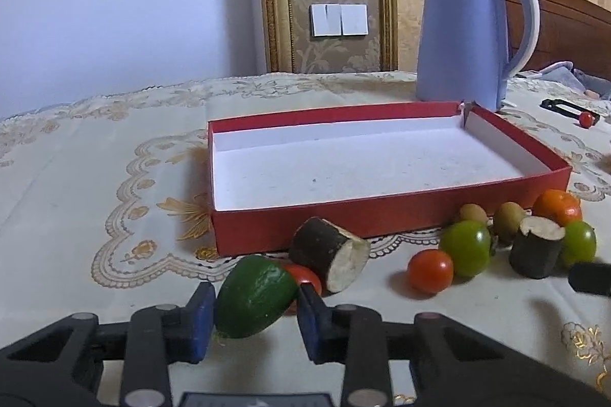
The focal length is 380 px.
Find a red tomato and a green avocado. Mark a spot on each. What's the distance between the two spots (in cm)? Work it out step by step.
Red tomato: pixel (430, 272), depth ≈ 19.8 cm
Green avocado: pixel (257, 290), depth ≈ 14.9 cm
Difference across the image ≈ 9.8 cm
Depth difference = 19.8 - 14.9 = 4.9 cm
Straight-line distance = √(difference across the image² + depth difference²) = √(9.8² + 4.9²) = 11.0 cm
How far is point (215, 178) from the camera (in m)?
0.353
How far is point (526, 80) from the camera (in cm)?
73.2
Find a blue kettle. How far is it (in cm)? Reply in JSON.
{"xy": [464, 62], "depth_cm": 47.5}
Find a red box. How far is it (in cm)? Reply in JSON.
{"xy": [384, 169], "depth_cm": 34.5}
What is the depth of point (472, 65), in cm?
47.2
